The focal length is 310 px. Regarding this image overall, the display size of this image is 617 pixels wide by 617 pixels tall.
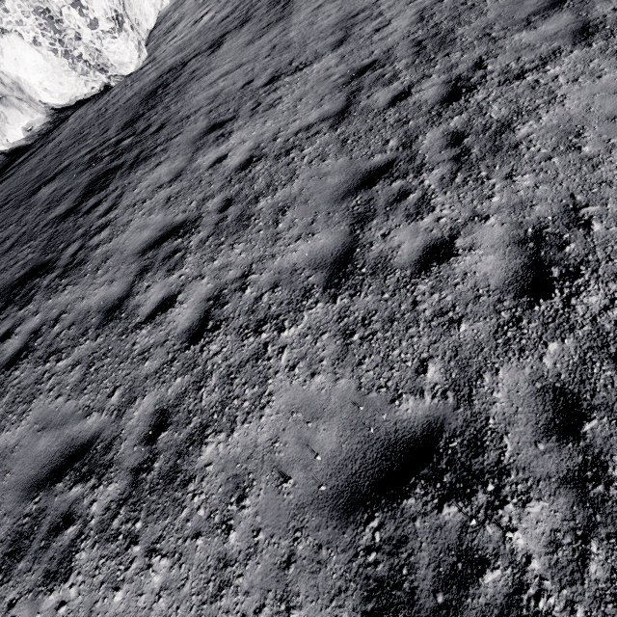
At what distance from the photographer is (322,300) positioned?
3.92 meters

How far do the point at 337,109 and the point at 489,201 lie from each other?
4.30 metres

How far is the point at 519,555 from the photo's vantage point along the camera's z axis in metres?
2.12

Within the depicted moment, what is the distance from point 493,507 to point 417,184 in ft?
12.9

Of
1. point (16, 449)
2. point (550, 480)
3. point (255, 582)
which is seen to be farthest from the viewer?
point (16, 449)

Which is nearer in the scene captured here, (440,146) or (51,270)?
(440,146)

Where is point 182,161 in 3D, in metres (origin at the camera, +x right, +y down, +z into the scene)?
(-3.27, -3.82, 8.01)

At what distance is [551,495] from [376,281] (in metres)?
2.47

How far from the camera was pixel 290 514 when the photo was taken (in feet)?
8.96

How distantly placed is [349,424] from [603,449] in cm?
191

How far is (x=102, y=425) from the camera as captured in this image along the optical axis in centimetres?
406

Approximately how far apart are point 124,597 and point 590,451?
13.6 ft

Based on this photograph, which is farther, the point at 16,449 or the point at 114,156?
the point at 114,156

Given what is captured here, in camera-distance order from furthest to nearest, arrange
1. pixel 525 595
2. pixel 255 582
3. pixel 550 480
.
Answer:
pixel 255 582 → pixel 550 480 → pixel 525 595

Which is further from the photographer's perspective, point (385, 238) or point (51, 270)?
point (51, 270)

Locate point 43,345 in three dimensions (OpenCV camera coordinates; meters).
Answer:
(-4.81, 0.67, 5.60)

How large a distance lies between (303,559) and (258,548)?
417mm

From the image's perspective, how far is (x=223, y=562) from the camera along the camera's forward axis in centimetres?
271

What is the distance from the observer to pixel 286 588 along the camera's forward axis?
246 cm

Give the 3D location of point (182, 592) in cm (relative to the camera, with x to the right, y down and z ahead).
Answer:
(-110, 248, 270)

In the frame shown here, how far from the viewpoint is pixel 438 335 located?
3150mm

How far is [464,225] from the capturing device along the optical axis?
380cm

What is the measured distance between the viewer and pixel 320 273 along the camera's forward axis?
4.18 metres
